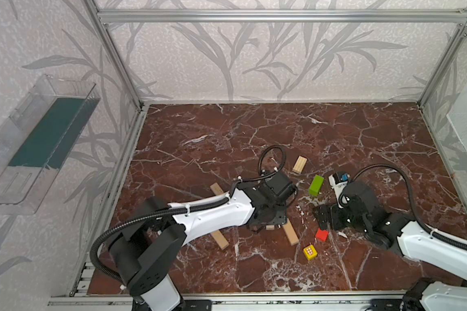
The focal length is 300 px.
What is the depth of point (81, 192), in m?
0.92
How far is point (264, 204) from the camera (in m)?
0.63
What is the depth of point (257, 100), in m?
1.28
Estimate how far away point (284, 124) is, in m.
1.17
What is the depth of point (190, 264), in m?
0.84
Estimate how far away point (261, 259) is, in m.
0.85
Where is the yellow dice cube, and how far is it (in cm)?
(310, 252), 83.9 cm
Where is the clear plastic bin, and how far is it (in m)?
(9, 172), 0.648 m
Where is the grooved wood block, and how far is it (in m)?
(301, 161), 1.041 m
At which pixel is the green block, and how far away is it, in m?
(316, 184), 0.979 m
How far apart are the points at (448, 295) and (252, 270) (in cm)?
47.0
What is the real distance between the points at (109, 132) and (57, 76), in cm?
30.5
